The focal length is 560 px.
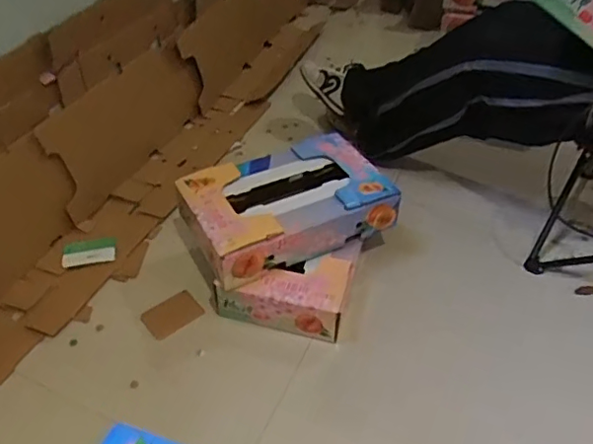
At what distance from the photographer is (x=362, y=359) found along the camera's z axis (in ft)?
3.713

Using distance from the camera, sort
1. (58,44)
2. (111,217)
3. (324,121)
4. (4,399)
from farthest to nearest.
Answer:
(324,121) → (111,217) → (58,44) → (4,399)

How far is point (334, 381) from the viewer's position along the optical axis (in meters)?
1.096

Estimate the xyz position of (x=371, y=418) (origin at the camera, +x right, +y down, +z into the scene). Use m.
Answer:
(0.142, 0.372, 1.070)

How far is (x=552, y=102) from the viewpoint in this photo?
43.16 inches

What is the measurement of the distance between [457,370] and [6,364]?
888 millimetres

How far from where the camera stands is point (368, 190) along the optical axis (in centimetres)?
114.4

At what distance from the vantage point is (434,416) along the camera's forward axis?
3.645 ft

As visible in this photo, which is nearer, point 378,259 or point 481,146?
point 378,259

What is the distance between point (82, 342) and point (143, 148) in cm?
57.5

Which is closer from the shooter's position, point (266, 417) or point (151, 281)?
point (266, 417)

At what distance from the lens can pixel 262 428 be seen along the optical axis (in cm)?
103.3

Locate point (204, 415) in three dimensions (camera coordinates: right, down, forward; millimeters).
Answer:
(-168, 354, 1025)

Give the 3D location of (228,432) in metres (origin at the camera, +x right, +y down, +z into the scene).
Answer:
(-0.123, 0.381, 1.017)

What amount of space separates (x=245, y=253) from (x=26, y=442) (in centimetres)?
48.8

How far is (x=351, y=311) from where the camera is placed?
1173 millimetres

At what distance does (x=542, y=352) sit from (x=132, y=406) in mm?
829

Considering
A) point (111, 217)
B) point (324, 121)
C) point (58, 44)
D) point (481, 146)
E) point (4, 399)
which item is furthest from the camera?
point (324, 121)

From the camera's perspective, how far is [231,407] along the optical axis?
1036mm

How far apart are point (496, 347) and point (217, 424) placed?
0.601 meters

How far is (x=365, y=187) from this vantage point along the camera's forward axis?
1.153 metres

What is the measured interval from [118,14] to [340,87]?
57.6 cm

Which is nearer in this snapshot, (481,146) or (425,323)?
(425,323)
